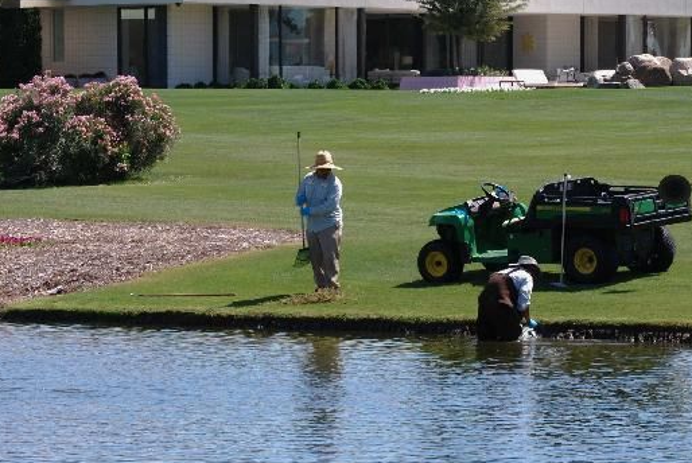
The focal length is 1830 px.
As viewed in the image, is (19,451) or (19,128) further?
(19,128)

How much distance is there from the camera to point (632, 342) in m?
21.7

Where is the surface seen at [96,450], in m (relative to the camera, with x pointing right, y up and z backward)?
(-2.14, -1.88, -15.82)

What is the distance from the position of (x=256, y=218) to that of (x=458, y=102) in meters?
29.4

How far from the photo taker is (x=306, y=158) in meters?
44.6

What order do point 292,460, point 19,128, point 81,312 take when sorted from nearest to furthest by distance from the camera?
point 292,460, point 81,312, point 19,128

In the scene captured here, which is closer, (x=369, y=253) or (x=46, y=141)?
(x=369, y=253)

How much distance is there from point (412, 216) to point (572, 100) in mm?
30051

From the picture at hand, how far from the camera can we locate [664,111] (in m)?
56.7

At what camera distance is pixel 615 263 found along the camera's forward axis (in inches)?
959

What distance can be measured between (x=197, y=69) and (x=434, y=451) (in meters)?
62.0

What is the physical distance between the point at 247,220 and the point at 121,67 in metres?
44.4

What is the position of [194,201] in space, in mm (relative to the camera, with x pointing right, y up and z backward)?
(-3009, 603, -36566)

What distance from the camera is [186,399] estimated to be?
18419mm

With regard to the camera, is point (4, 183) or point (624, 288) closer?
point (624, 288)

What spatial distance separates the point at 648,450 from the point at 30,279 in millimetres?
13651

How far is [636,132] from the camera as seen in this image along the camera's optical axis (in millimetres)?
50412

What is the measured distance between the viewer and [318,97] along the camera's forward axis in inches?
2575

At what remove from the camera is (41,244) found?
30.0 m

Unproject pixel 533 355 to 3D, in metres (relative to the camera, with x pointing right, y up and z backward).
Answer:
(2.14, -1.42, -20.79)

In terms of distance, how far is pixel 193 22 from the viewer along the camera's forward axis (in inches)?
2980

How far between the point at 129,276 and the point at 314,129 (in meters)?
26.6

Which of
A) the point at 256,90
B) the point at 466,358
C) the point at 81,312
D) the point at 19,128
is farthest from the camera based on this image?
the point at 256,90
